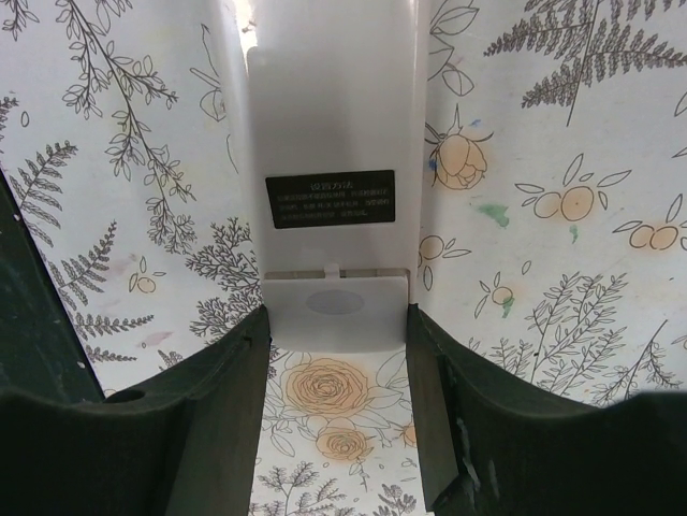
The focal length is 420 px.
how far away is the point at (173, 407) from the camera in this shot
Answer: That's 6.4 cm.
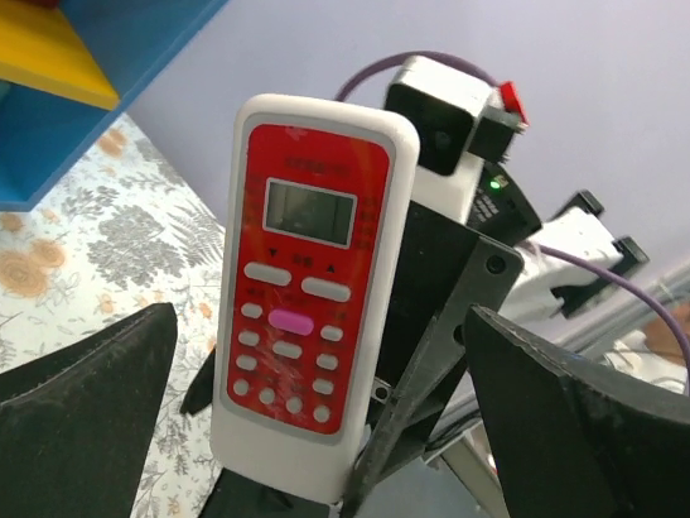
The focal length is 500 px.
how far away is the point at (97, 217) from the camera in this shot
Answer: That's 50.6 cm.
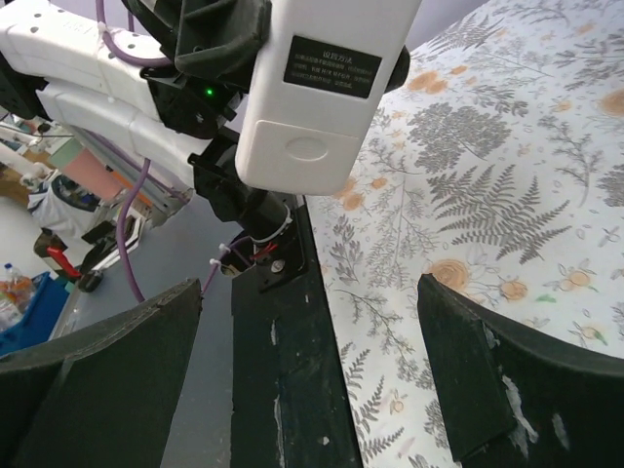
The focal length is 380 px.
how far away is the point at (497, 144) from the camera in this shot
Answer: That's 40.5 cm.
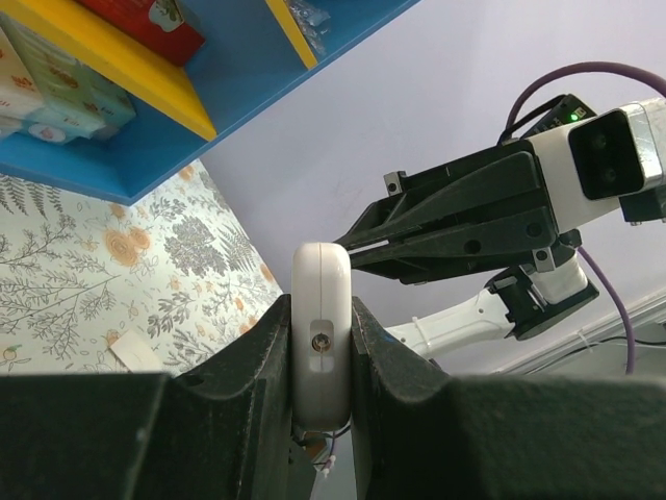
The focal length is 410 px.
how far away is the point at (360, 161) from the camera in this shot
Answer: That's 79.9 cm.
